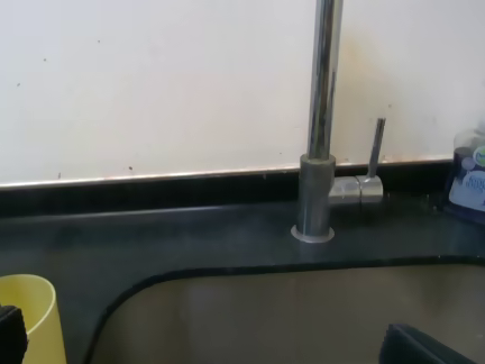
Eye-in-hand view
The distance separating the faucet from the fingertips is 0.323m.
